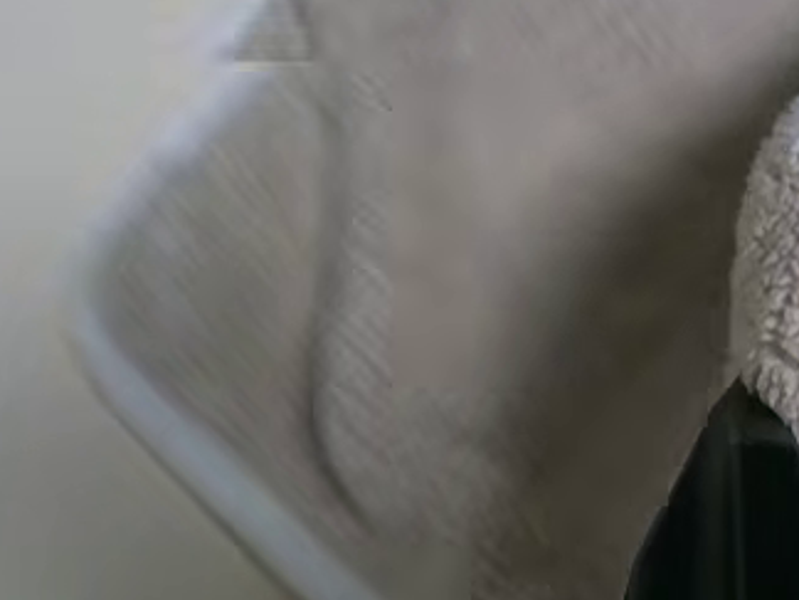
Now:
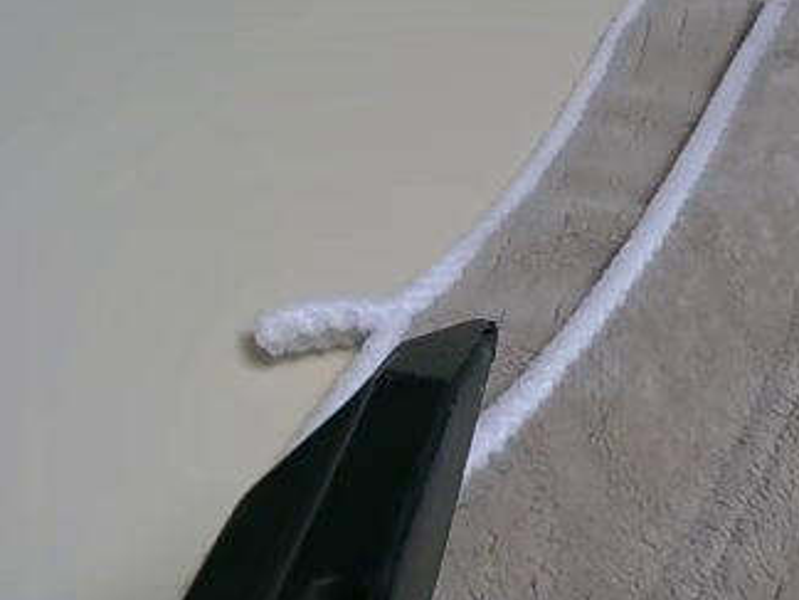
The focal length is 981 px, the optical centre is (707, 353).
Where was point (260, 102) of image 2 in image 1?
out of view
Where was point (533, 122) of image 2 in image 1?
out of view
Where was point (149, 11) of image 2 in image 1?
out of view
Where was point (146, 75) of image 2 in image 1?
out of view
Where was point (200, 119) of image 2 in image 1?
out of view
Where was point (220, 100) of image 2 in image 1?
out of view
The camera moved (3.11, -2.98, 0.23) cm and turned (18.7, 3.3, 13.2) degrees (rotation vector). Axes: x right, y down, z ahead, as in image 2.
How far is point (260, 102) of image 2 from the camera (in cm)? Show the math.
Same point in image 1: out of view, so can't triangulate
Depth ≈ 29.1 cm
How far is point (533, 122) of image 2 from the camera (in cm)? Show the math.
Same point in image 1: out of view, so can't triangulate
Depth ≈ 33.0 cm
